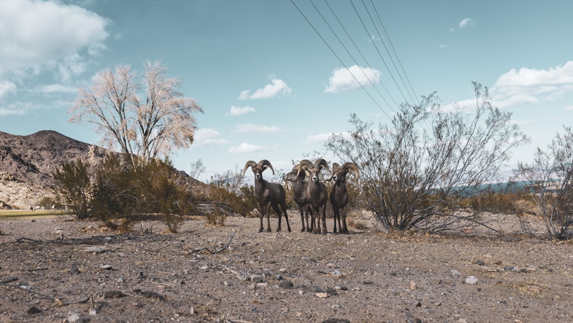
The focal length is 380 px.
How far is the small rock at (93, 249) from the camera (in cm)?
672.5
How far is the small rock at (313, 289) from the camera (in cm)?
481.2
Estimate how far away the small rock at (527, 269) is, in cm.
691.4
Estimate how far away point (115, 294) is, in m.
4.066
